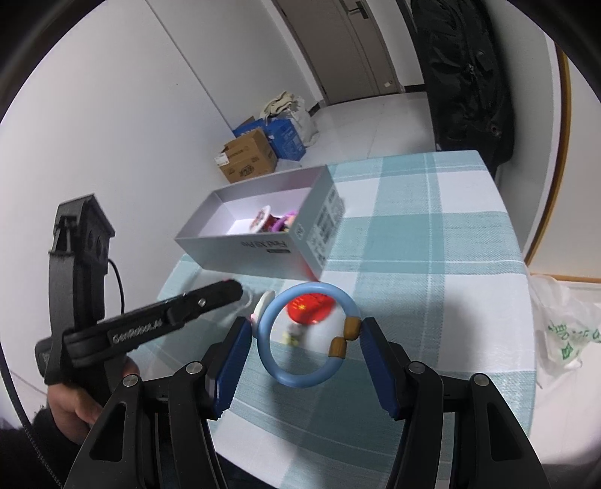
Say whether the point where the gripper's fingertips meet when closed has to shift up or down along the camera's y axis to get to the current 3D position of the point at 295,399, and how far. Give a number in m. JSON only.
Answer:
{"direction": "down", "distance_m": 0.061}

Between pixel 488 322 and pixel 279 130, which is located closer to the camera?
pixel 488 322

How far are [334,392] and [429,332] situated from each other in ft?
0.248

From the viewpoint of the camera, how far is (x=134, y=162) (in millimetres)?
749

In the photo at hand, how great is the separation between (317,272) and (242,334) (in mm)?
113

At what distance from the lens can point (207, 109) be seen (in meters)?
1.028

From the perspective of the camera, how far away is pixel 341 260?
0.209 meters

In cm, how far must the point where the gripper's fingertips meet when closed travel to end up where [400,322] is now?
6.8

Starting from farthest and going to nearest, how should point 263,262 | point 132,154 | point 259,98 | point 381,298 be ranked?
point 259,98, point 132,154, point 263,262, point 381,298

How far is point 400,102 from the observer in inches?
60.46

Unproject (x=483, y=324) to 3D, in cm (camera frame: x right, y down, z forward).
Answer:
(11.9, 4.2, 11.8)

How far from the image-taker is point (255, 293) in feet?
0.745

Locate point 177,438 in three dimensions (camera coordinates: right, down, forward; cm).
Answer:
(-3.4, 4.6, 4.0)

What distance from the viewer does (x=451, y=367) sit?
113 millimetres

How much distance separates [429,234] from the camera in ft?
0.605

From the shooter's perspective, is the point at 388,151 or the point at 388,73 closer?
the point at 388,151

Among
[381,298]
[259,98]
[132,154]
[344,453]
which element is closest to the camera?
[344,453]

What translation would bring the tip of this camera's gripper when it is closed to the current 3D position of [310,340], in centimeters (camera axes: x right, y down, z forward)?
(0.2, 2.4, 4.1)

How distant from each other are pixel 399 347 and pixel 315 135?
1.752m

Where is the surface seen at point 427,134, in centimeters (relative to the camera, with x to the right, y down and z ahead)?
(70.2, -73.5, 106.1)

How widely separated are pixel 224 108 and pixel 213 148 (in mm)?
311

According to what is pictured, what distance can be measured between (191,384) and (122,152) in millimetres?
1106

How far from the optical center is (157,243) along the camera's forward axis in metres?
0.912

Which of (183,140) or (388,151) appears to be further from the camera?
(388,151)

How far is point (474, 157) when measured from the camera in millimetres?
217

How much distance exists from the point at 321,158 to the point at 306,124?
36.9 cm

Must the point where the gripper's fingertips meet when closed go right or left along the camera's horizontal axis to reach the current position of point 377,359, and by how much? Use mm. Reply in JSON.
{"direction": "right", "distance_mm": 27}
